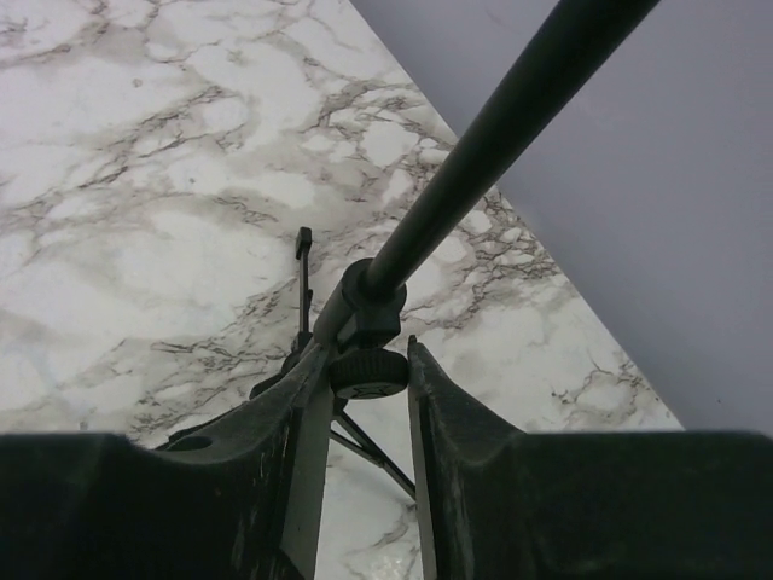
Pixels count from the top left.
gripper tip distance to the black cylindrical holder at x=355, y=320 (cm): 1.4
